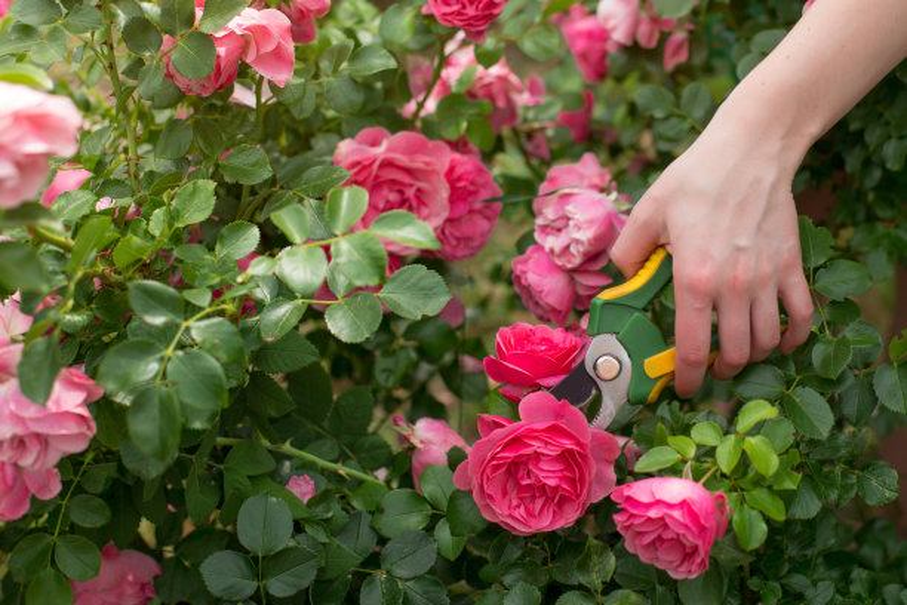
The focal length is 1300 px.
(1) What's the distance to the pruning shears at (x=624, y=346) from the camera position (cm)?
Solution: 74.5 cm
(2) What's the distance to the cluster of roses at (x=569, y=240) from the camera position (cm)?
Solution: 83.1 cm
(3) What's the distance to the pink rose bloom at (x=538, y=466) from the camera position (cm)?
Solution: 70.2 cm
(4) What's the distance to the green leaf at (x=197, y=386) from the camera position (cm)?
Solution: 62.4 cm
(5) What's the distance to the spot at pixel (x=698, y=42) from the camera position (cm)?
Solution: 98.7 cm
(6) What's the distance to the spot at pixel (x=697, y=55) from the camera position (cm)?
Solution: 99.1 cm
